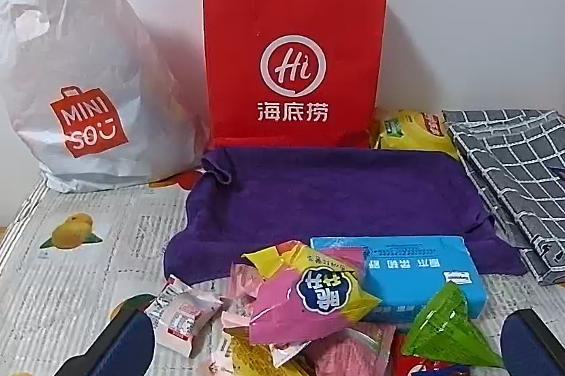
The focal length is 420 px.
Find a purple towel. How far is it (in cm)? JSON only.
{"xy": [336, 196], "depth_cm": 54.6}
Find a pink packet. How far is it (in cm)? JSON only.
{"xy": [311, 299], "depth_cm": 27.8}
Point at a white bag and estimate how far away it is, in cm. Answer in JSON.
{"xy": [84, 87], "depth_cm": 43.1}
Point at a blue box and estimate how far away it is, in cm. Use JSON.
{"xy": [404, 275], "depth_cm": 35.9}
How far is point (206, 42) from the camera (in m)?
0.485
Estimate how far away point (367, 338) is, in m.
0.318
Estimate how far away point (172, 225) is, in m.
0.482
